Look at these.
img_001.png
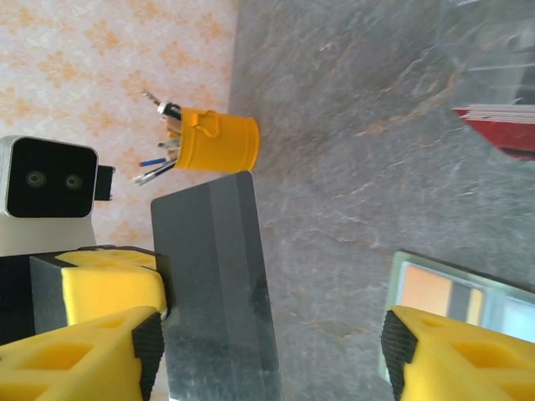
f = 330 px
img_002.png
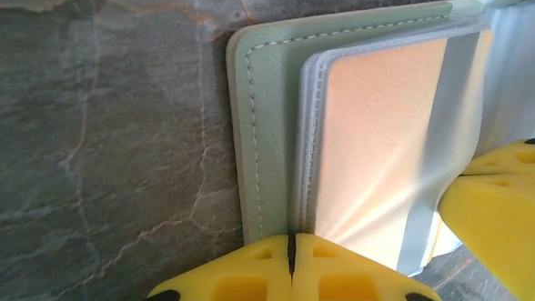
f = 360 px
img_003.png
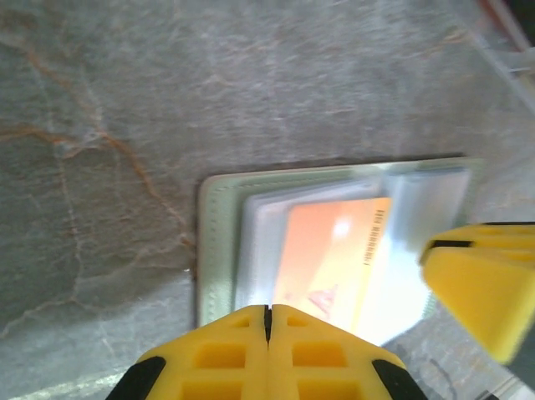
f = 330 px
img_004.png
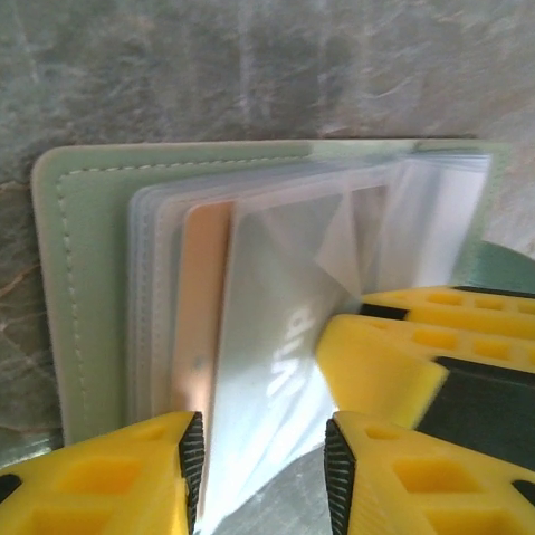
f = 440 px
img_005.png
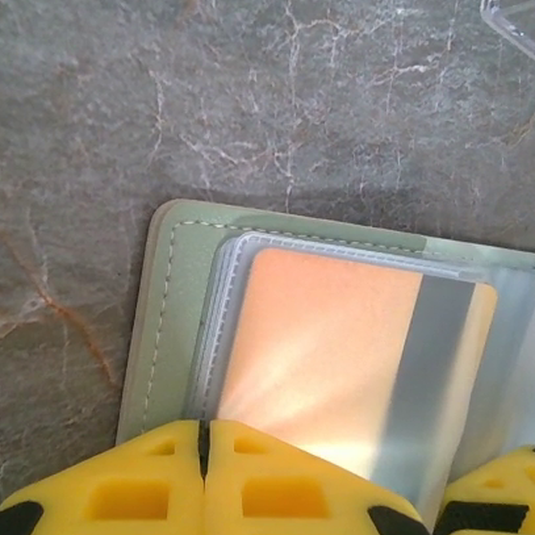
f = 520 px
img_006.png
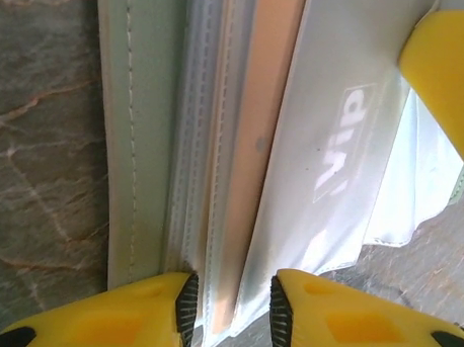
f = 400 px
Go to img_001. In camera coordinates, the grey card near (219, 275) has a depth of 11.1 centimetres.
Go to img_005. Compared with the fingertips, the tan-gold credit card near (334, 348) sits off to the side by 2.5 centimetres right.
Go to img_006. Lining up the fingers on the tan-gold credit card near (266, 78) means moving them 0.6 centimetres right and 5.0 centimetres up.
